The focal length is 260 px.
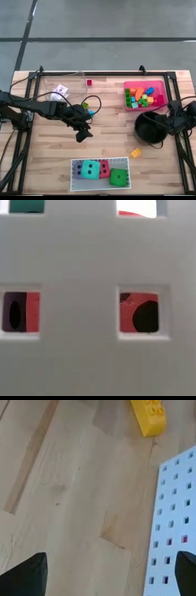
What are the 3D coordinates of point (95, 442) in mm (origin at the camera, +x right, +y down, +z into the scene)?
(-3, -62, 298)

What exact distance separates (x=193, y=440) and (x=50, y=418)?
9.22 inches

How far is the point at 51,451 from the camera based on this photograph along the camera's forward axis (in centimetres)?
26.4

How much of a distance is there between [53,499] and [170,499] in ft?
0.438

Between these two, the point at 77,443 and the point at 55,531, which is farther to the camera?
the point at 77,443

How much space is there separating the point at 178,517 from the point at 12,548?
169mm

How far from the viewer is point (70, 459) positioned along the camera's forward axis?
0.897 feet

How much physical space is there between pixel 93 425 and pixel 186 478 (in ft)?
0.397

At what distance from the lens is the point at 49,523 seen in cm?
24.1

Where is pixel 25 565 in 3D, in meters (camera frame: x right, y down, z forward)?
(-0.026, 0.024, 0.089)

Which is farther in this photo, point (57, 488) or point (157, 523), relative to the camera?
point (157, 523)

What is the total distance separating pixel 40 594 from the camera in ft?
0.296

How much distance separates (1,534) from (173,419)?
0.296 m

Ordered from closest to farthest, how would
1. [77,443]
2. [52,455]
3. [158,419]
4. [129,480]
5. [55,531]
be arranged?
1. [55,531]
2. [52,455]
3. [77,443]
4. [129,480]
5. [158,419]

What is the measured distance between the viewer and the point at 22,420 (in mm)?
257

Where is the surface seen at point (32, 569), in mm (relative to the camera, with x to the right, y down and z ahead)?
(-22, 24, 84)

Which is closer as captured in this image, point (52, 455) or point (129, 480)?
point (52, 455)

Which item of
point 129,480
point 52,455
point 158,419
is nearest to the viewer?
point 52,455

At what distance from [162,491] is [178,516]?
0.049m

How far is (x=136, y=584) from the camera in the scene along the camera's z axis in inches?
10.74

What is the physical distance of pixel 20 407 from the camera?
0.259 metres

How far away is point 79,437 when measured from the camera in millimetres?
287

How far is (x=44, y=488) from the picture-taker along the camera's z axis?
0.813 feet
